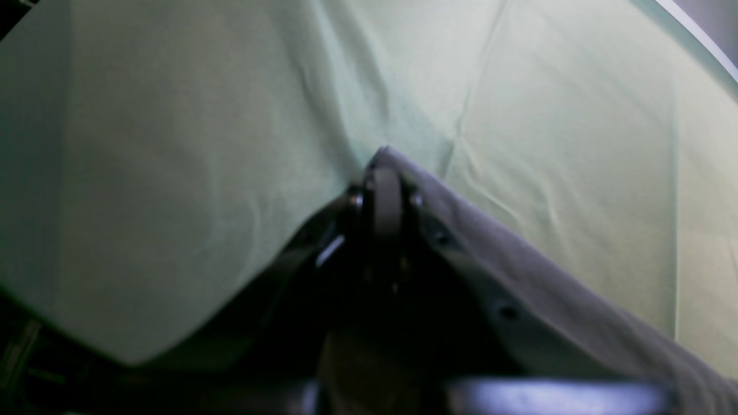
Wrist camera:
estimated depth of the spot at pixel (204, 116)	22.4 cm.
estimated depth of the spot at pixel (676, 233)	30.4 cm.
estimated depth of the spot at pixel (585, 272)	26.1 cm.
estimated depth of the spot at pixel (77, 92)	20.7 cm.
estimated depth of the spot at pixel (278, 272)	7.3 cm.
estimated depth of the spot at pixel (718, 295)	29.5 cm.
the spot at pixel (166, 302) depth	17.9 cm.
